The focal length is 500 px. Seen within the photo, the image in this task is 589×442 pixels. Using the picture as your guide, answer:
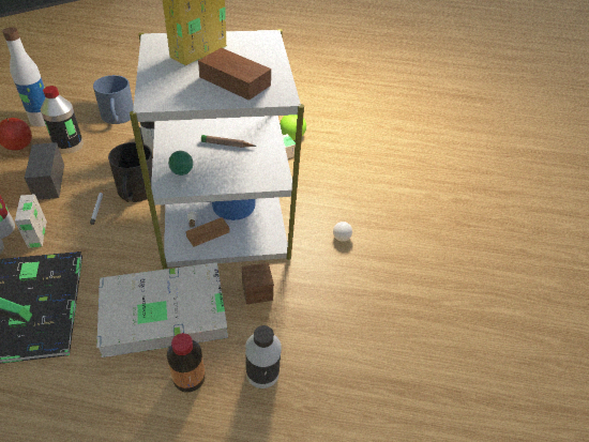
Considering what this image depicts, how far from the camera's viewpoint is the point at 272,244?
99.6cm

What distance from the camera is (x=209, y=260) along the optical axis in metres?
0.964

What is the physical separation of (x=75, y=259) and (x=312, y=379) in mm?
499

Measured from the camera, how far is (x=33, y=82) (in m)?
1.168

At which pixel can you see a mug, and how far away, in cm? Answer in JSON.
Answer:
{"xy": [130, 176], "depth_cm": 102.6}

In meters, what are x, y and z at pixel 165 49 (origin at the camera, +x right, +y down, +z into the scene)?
(-0.215, -0.284, 0.840)

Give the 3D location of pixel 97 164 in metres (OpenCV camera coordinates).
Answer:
(-0.456, -0.131, 1.157)

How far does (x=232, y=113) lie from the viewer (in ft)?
2.421

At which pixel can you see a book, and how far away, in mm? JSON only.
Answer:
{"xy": [160, 308], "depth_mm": 855}

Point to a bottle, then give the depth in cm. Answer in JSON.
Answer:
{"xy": [26, 77], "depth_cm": 115.0}

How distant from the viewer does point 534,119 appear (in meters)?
1.388

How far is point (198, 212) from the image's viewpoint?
1046 millimetres

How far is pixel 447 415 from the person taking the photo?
789 mm

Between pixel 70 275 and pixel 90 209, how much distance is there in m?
0.188

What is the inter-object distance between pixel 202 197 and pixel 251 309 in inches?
8.74

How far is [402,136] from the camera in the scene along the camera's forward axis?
51.18 inches

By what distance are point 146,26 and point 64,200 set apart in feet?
2.698
